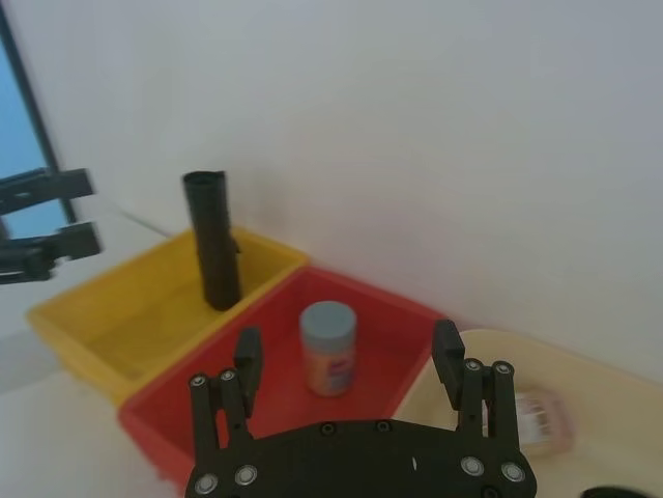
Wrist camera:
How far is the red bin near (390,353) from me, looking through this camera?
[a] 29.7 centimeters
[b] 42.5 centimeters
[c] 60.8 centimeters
[b]
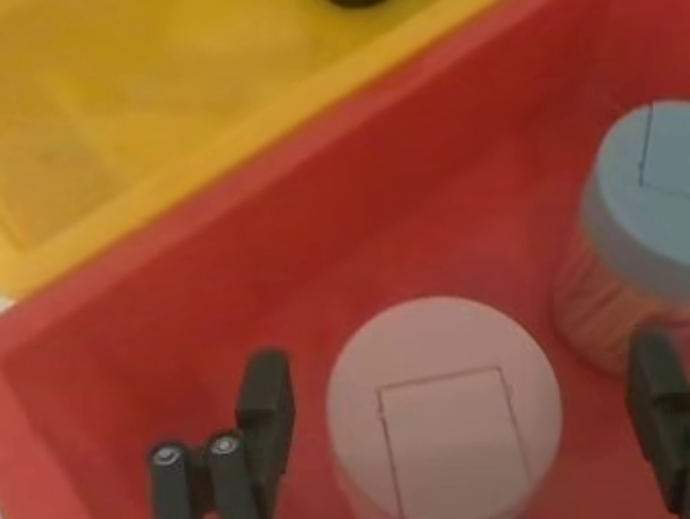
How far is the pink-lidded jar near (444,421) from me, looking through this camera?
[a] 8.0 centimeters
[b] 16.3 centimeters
[b]
